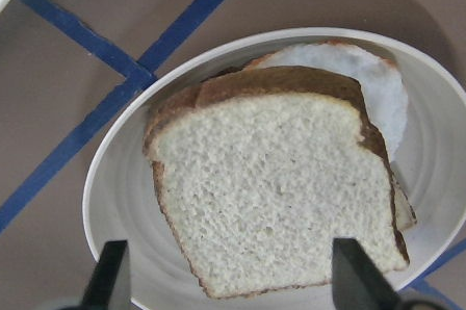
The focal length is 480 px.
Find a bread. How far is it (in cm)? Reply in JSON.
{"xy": [268, 157], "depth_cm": 19.7}
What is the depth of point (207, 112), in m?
0.19
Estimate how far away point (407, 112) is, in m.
0.22
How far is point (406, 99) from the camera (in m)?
0.21
